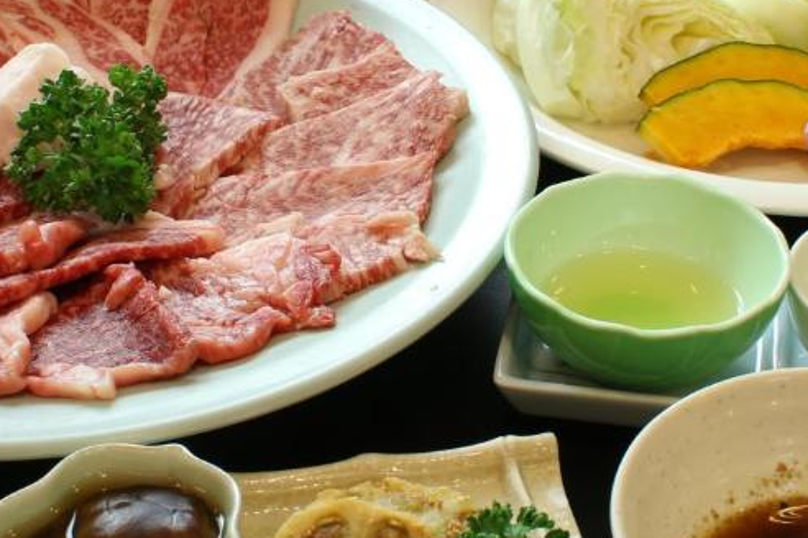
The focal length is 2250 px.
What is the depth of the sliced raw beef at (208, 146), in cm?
82.4
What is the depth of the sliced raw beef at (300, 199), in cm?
80.5
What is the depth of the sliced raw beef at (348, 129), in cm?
82.7
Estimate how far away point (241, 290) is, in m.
0.75
